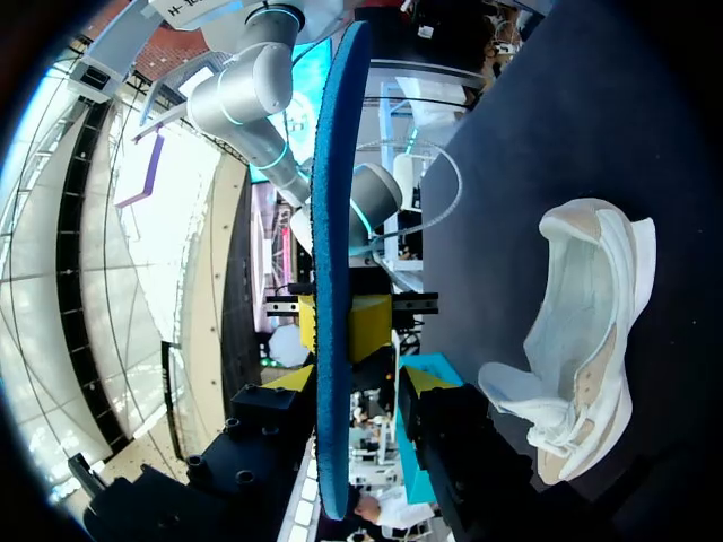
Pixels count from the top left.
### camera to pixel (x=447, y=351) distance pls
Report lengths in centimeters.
66.1 cm

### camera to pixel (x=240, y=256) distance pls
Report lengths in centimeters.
543.6 cm

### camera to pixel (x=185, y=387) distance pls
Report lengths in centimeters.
394.0 cm

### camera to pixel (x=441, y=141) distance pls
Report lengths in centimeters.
190.5 cm

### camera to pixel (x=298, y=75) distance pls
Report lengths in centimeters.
111.5 cm

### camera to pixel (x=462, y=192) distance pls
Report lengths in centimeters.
53.8 cm

